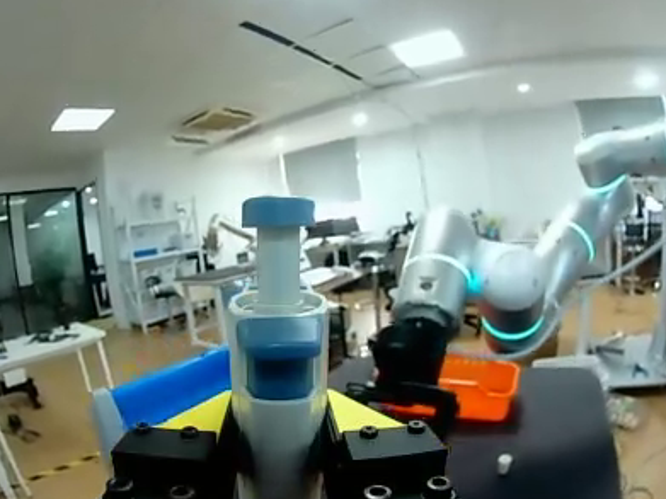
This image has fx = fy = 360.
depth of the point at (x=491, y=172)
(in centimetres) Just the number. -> 492.8
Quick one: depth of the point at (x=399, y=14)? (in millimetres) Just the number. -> 2296
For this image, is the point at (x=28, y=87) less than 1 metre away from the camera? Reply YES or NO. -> NO
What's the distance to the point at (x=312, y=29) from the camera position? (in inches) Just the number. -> 95.6
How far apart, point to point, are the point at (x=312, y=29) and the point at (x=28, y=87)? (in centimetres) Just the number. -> 238.1
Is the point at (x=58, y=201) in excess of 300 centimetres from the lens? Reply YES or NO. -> YES
